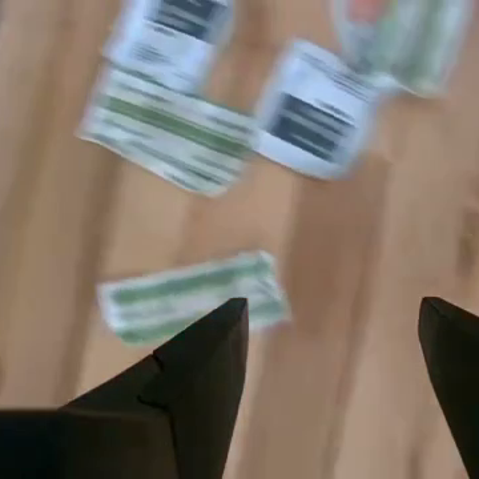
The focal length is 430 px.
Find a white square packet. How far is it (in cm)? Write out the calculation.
Location: (316, 119)
Edges: (289, 168), (343, 61)
Apparent size = √((343 - 289)² + (168 - 61)²) = 120 px
True size ≈ 5.5 cm
Depth = focal length × true size / apparent size = 430 × 5.5 / 120 = 19.7 cm
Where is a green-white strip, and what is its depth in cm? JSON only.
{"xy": [192, 296], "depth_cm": 20.5}
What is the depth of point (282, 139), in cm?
19.9
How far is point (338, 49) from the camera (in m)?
0.198
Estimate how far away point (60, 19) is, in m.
0.222
